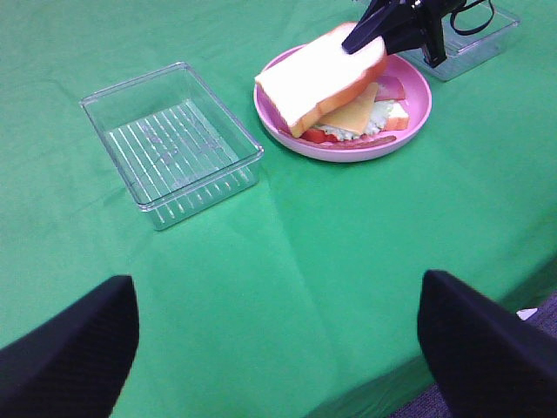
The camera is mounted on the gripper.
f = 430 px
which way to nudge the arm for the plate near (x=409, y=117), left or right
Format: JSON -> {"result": "right"}
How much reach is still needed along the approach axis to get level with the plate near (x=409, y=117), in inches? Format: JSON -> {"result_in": 15.6}
